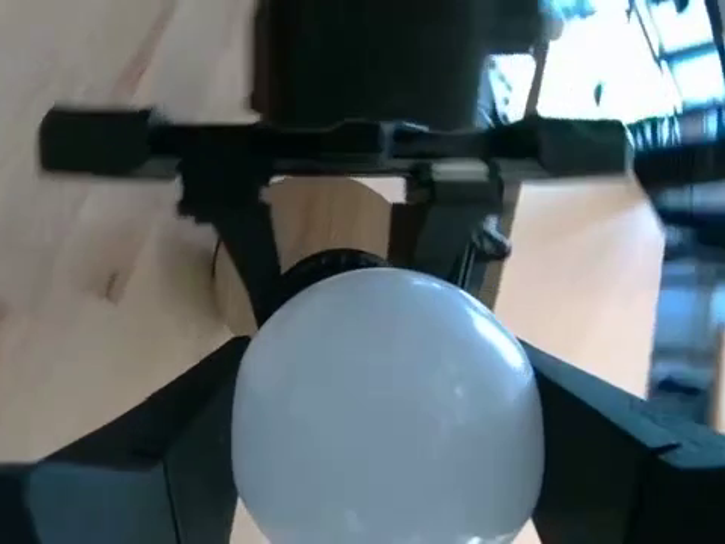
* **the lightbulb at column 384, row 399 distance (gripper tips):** 3 cm
